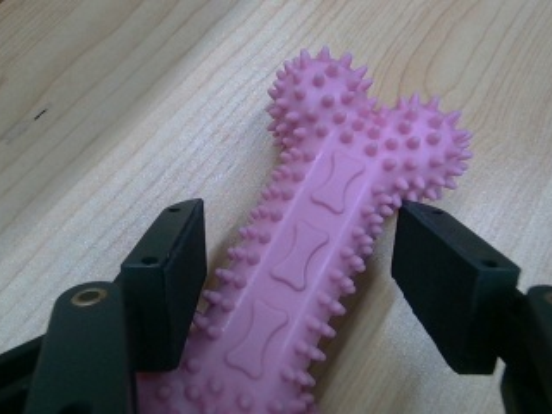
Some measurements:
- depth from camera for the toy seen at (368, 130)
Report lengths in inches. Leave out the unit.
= 3.9
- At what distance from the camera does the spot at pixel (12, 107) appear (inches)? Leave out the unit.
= 5.0
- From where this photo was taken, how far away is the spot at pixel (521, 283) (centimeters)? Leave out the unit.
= 11.5
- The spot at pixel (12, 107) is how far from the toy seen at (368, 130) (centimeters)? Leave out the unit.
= 11.9
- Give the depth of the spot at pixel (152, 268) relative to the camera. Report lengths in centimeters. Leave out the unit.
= 6.5
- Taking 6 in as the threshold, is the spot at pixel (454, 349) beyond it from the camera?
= no
